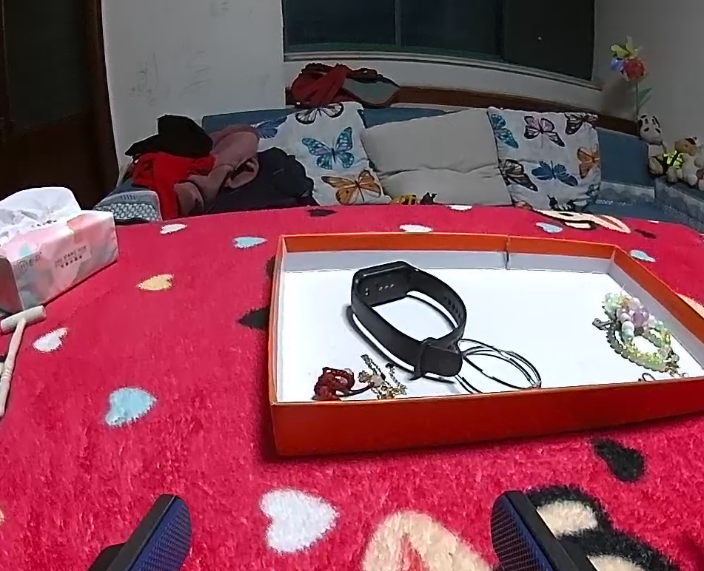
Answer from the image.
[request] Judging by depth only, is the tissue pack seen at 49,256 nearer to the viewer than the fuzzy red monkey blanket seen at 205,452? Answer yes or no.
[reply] no
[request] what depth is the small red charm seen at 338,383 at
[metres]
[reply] approximately 0.216 m
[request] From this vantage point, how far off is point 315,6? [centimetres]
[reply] approximately 229.8 cm
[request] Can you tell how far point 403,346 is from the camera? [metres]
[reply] approximately 0.240 m
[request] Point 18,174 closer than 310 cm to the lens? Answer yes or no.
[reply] yes
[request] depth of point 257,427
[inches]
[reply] approximately 8.1 in
